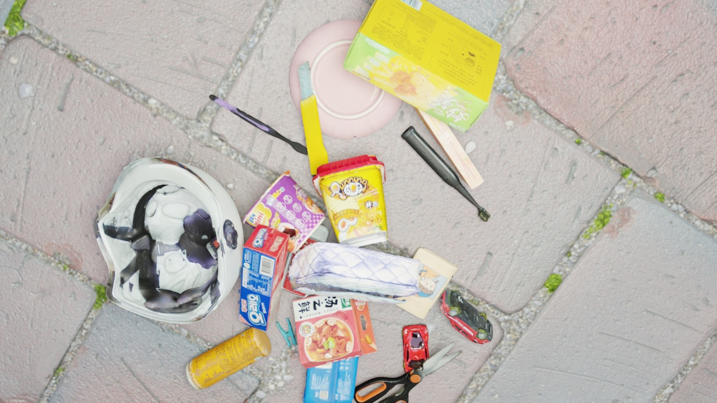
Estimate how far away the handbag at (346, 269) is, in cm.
83.0
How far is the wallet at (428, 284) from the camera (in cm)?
91.8
